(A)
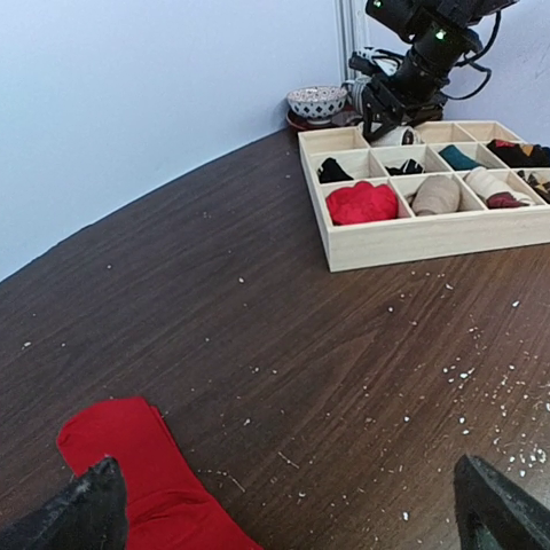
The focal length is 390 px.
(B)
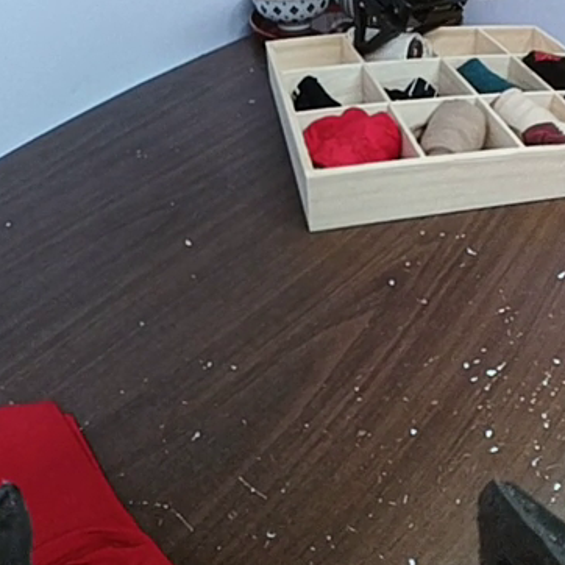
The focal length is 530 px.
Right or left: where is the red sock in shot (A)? Left.
